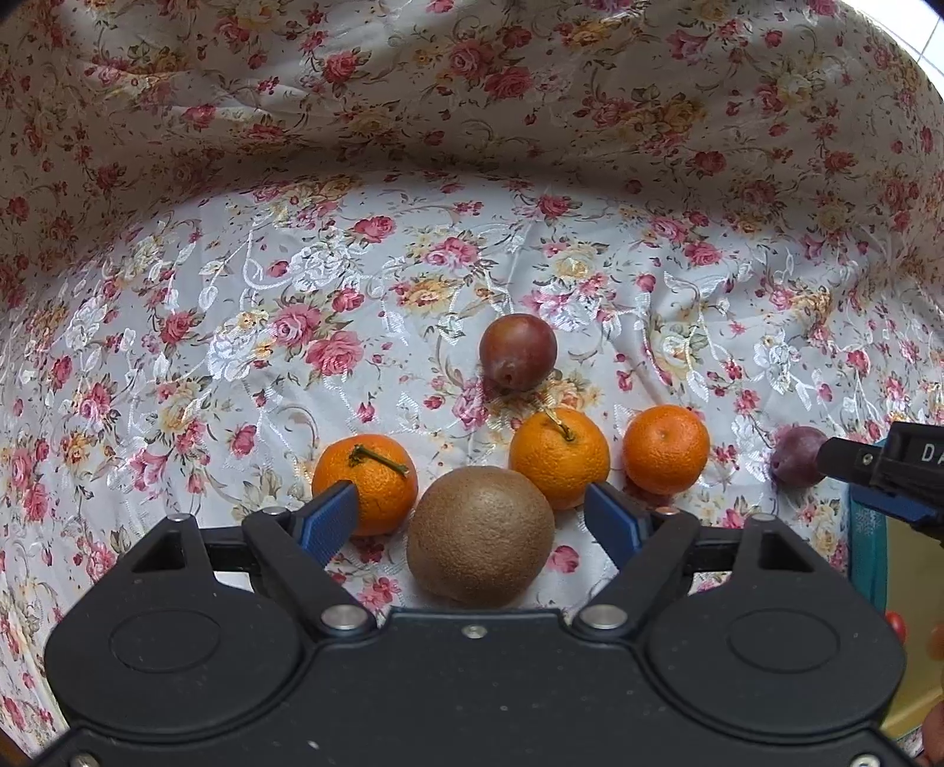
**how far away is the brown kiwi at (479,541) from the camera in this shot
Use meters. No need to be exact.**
0.14 meters.

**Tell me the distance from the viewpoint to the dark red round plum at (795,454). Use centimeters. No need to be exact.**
18 centimeters.

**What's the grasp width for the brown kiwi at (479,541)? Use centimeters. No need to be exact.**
5 centimeters.

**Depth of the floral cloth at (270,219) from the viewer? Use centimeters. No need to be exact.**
25 centimeters.

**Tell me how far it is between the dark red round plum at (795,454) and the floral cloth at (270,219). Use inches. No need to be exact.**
13 inches.

